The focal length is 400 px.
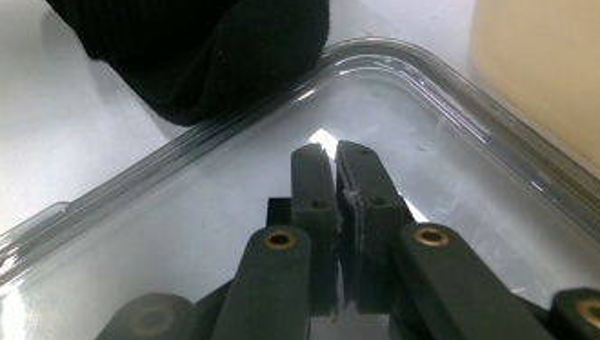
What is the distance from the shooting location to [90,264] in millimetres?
117

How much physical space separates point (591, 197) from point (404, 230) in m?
0.067

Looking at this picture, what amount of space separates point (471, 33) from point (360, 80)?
1.49 inches

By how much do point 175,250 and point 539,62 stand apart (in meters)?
0.111

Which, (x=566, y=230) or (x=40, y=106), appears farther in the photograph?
(x=40, y=106)

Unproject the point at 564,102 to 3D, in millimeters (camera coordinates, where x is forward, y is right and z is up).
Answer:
(102, 69, 18)

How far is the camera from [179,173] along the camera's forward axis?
0.127 m

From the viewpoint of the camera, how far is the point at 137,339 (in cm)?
5.2

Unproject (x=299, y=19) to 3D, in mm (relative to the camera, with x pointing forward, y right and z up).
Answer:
(111, 0, 43)

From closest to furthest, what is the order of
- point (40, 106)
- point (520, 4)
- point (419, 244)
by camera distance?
point (419, 244) → point (520, 4) → point (40, 106)

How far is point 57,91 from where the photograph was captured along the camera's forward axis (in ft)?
0.515

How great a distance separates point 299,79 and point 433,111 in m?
0.046

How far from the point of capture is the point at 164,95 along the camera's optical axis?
131 millimetres

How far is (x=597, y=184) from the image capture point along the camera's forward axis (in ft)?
0.346

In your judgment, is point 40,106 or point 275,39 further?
point 40,106

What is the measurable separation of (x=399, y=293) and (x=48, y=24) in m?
0.196

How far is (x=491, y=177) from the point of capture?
112 mm

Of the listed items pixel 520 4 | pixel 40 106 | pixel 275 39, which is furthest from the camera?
pixel 40 106

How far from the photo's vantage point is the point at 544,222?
104 millimetres

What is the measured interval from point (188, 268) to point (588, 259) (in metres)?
0.104

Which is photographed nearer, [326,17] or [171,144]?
[326,17]

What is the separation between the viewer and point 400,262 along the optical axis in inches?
2.66

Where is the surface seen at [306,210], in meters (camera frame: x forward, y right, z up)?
(0.075, 0.001, -0.007)
